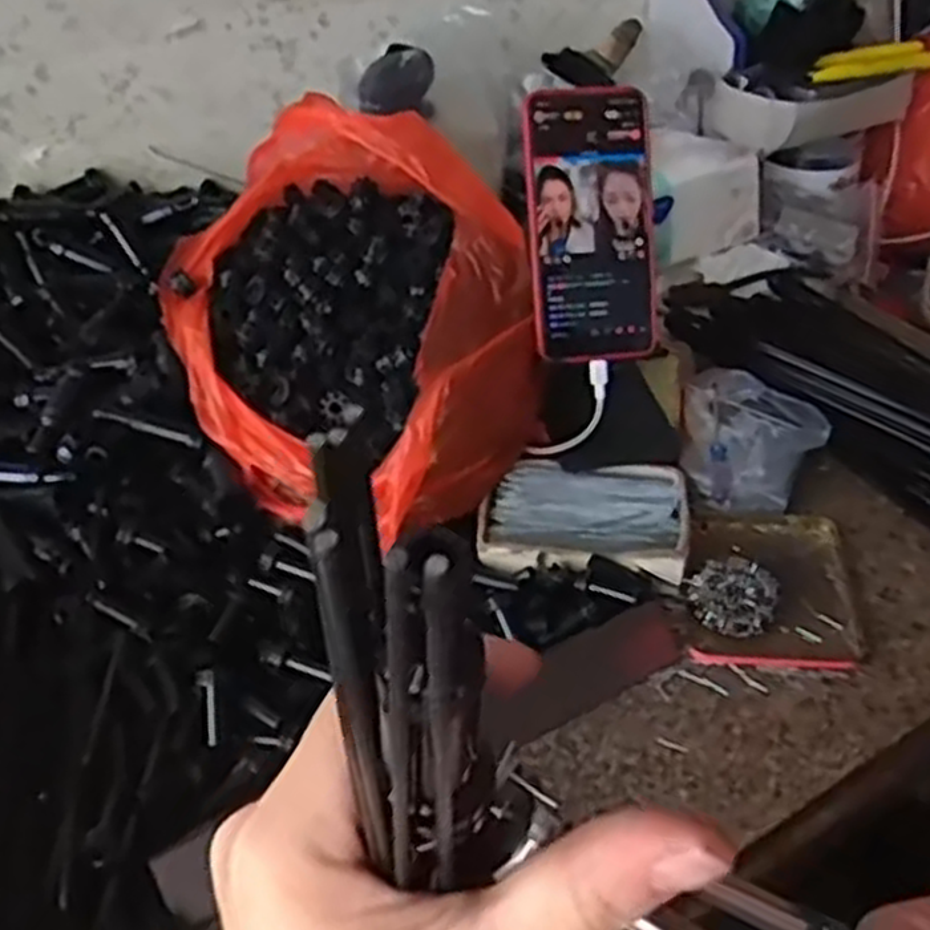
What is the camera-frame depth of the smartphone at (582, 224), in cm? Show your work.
Edges: (581, 87), (595, 361)
Actual span across the view: about 16.9 cm
Span in the image = sqrt((595 - 581)^2 + (361 - 87)^2) = 274 px
Focal length: about 980 px
Distance from the camera = focal length * actual span / span in the image = 980 * 16.9 / 274 = 60.4 cm
